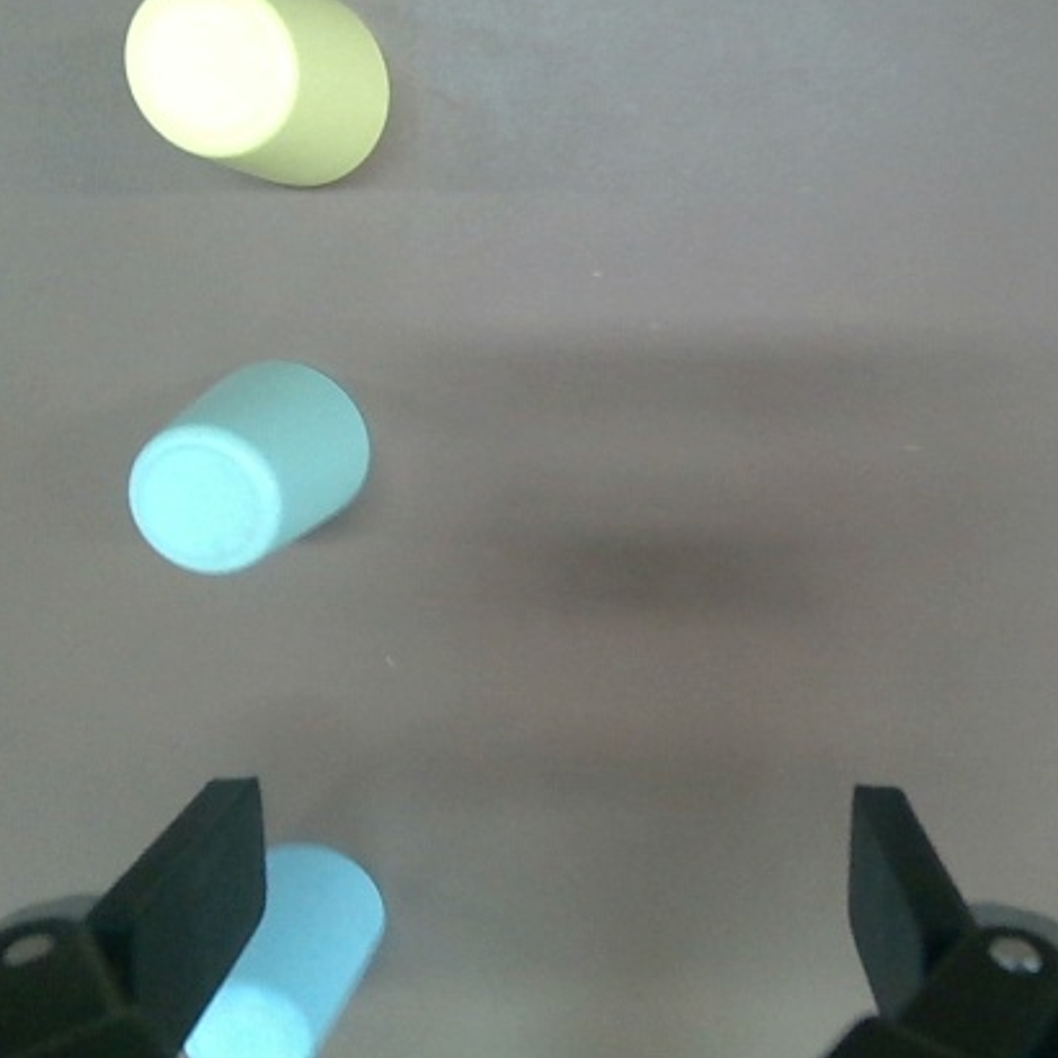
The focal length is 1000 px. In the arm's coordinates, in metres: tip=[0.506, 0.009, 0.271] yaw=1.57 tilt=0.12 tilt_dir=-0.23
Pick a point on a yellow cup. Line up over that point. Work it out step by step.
Yellow cup: pixel (256, 78)
Going straight down, the gripper lands at: (619, 437)
Offset right in the image: about -0.113 m
Offset up in the image: about 0.139 m
Image right, in the arm's axes = (cos(yaw), sin(yaw)) = (cos(1.57), sin(1.57)) = (0.001, 1.000)
Image up, in the arm's axes = (-sin(yaw), cos(yaw)) = (-1.000, 0.001)
Move = offset right * image right + offset up * image up = -0.113 * (0.001, 1.000) + 0.139 * (-1.000, 0.001) = (-0.139, -0.113) m
Goal = tip + move = (0.506, 0.009) + (-0.139, -0.113) = (0.367, -0.104) m
Length of the move = sqrt((-0.139)^2 + (-0.113)^2) = 0.179 m
Lined up already (within 0.02 m)? 0.179 >= 0.02, so no
